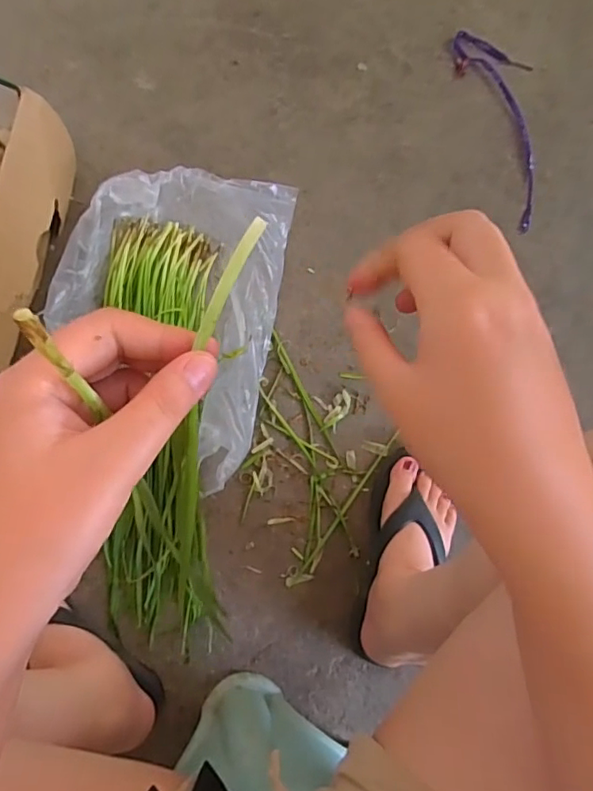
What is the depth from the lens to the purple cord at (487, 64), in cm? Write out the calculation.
Opposite edges: (455, 33), (531, 221)
Physical size across the view ≈ 29.3 cm
Size in the image = √((531 - 455)² + (221 - 33)²) = 203 px
Focal length ≈ 540 px
Distance from the camera = focal length × physical size / size in the image = 540 × 29.3 / 203 = 77.9 cm
